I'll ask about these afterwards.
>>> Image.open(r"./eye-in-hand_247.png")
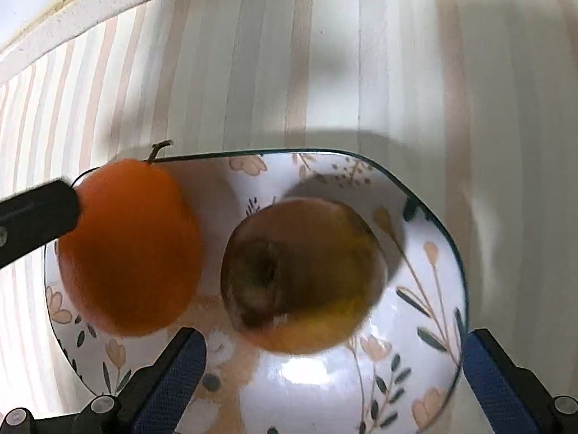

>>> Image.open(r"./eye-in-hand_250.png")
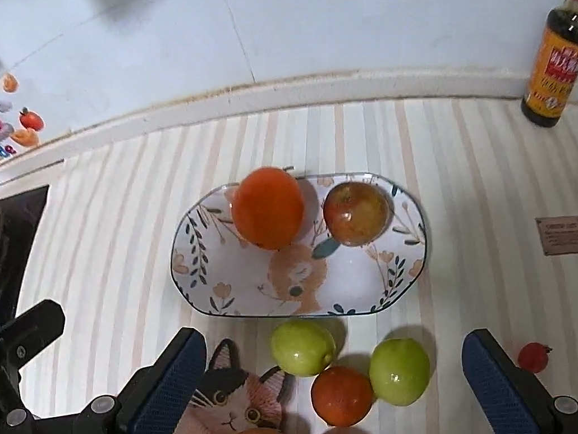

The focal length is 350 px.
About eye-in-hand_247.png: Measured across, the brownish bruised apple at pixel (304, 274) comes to 6.3cm.
